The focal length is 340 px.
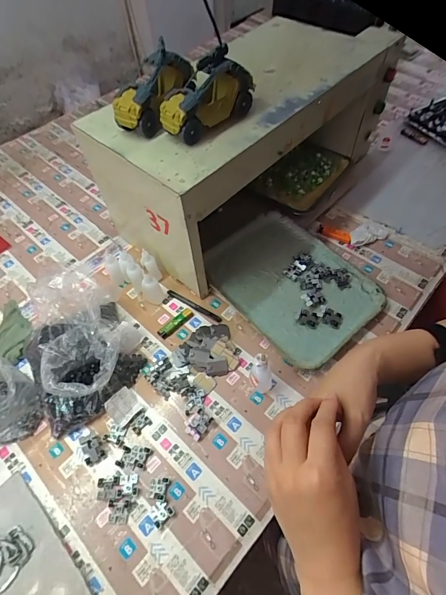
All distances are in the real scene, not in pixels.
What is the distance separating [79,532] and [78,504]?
37mm

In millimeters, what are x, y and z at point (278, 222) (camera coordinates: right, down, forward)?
(127, -172, 776)

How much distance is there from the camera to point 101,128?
0.58 m

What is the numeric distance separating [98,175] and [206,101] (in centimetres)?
35.0

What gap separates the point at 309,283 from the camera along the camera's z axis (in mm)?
698

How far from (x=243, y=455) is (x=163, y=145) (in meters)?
0.51

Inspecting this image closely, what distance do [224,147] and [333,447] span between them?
1.456 ft

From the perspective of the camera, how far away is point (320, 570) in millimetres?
244

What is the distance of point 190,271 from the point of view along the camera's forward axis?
2.266 feet

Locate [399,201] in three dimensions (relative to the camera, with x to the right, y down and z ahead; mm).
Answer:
(442, -240, 845)

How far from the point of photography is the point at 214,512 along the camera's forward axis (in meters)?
0.49

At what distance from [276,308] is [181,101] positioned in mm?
395

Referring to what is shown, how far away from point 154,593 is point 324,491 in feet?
1.19

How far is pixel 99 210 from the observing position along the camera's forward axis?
85.4 cm

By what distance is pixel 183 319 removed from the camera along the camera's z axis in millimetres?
671

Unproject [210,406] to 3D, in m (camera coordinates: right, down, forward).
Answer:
(-0.022, 0.187, 0.582)

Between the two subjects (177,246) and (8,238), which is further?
(8,238)

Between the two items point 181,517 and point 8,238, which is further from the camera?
point 8,238

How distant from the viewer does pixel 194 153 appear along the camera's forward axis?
1.706ft

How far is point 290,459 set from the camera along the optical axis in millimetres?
261

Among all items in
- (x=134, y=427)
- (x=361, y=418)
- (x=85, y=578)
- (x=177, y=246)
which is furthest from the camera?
(x=177, y=246)

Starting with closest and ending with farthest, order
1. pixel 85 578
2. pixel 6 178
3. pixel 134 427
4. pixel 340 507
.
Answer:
pixel 340 507 < pixel 85 578 < pixel 134 427 < pixel 6 178

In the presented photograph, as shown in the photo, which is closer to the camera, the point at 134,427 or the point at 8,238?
the point at 134,427
